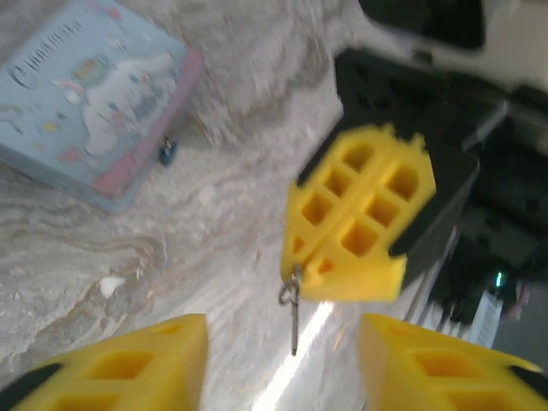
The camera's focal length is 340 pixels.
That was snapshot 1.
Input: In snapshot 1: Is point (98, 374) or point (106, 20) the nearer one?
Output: Point (98, 374).
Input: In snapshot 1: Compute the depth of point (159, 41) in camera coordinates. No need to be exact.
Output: ~33 cm.
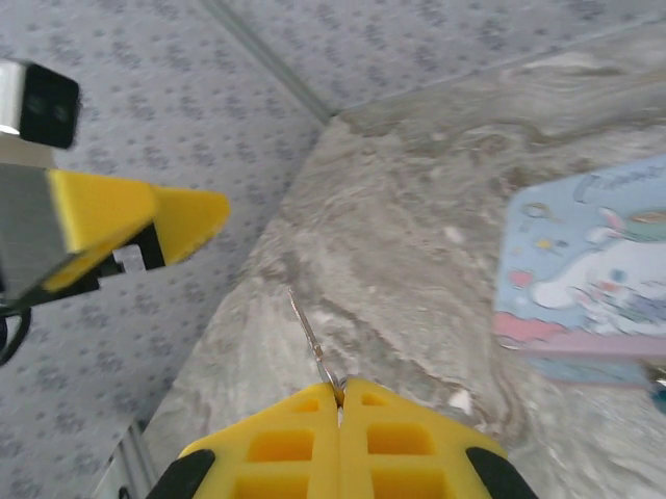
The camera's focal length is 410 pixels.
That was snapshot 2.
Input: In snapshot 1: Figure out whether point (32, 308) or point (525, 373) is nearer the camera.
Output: Point (525, 373).
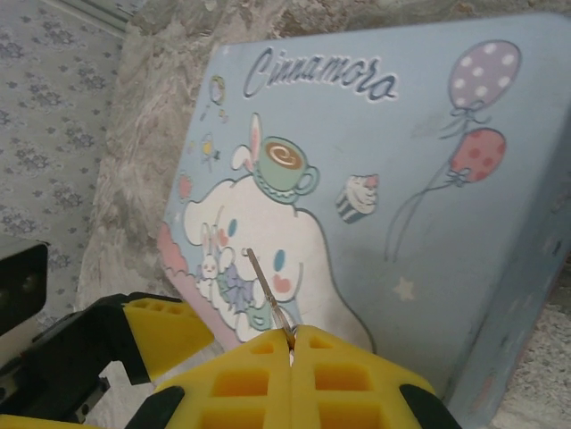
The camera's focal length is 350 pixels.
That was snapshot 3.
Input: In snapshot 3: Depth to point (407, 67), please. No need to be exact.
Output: ~10 cm.
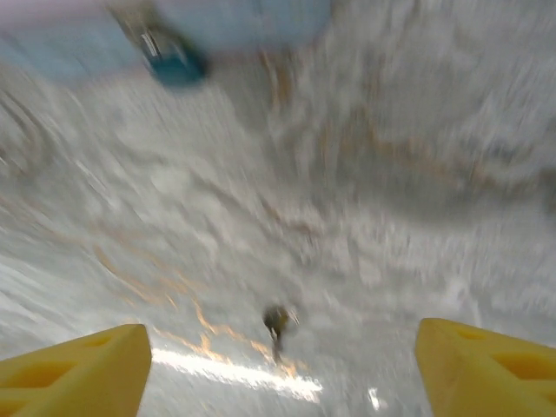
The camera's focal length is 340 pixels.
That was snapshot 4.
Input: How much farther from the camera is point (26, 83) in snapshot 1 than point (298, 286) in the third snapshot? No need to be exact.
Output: 15 cm.
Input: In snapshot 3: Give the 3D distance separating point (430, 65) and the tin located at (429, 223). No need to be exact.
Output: ~4 cm.
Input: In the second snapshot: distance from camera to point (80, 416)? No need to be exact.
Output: ~70 cm.
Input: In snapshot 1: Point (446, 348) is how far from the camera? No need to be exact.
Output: ~7 cm.
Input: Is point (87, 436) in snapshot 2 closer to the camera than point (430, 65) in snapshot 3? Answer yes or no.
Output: No.
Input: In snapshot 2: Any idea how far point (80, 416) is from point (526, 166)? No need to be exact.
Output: ~79 cm.
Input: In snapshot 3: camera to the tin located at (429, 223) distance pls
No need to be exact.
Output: ~9 cm.
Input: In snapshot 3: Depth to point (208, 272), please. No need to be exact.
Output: ~16 cm.
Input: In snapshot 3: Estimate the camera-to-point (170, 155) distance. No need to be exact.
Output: ~40 cm.
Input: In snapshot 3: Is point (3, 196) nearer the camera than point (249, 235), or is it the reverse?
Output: Point (249, 235).
